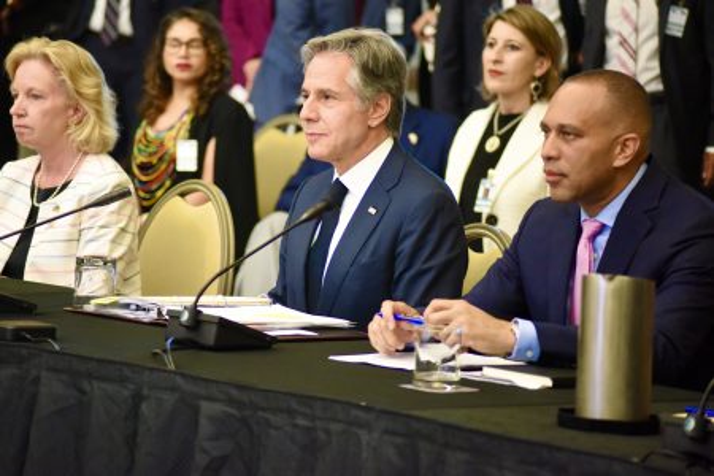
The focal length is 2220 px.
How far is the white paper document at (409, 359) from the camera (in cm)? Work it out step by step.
Opposite edges: (332, 361), (513, 361)
Actual size ≈ 35.1 cm
Apparent size = 513 − 332 = 181 px
Depth = focal length × actual size / apparent size = 2220 × 35.1 / 181 = 430.5 cm
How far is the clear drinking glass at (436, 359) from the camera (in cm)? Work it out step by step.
Opposite edges: (427, 327), (427, 390)
Actual size ≈ 10.6 cm
Apparent size = 390 − 327 = 63 px
Depth = focal length × actual size / apparent size = 2220 × 10.6 / 63 = 373.5 cm
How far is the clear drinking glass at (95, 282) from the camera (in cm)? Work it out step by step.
Opposite edges: (86, 256), (86, 302)
Actual size ≈ 12.1 cm
Apparent size = 302 − 256 = 46 px
Depth = focal length × actual size / apparent size = 2220 × 12.1 / 46 = 584.0 cm
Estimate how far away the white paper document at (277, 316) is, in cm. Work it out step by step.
Opposite edges: (201, 309), (355, 325)
Actual size ≈ 35.2 cm
Apparent size = √((355 − 201)² + (325 − 309)²) = 155 px
Depth = focal length × actual size / apparent size = 2220 × 35.2 / 155 = 504.2 cm
